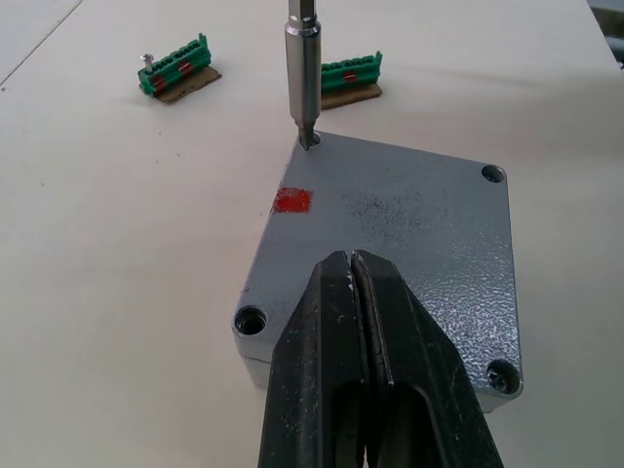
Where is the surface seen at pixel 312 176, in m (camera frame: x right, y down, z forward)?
(0.000, -0.017, 0.116)

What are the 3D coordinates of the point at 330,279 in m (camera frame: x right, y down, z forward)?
(0.004, 0.010, 0.083)

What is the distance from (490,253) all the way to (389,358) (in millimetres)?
62

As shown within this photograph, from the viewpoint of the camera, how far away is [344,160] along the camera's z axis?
12.1cm

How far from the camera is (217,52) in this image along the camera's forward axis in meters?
0.226

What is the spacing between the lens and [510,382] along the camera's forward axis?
0.086m

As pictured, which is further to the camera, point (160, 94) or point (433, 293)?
point (160, 94)

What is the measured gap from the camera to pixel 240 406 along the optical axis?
0.381 feet

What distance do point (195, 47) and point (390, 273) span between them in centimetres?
18.2

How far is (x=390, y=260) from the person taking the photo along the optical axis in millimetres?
106

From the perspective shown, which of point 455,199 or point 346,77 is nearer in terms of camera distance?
point 455,199

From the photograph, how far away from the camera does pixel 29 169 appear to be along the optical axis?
16.9 cm

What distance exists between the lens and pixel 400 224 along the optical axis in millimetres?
108

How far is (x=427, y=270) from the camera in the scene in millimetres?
102

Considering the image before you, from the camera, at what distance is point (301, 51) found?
99mm

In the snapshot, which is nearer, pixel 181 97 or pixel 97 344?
pixel 97 344

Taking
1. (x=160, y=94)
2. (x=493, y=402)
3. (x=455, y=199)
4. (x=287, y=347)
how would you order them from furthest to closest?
(x=160, y=94) → (x=455, y=199) → (x=493, y=402) → (x=287, y=347)

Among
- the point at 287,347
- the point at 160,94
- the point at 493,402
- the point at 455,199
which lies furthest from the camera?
the point at 160,94

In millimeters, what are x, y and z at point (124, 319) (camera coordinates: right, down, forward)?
(-65, 30, 131)

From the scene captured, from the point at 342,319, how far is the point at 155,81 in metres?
0.180

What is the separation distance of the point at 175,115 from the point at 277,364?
0.552ft

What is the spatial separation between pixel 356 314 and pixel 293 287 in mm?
25
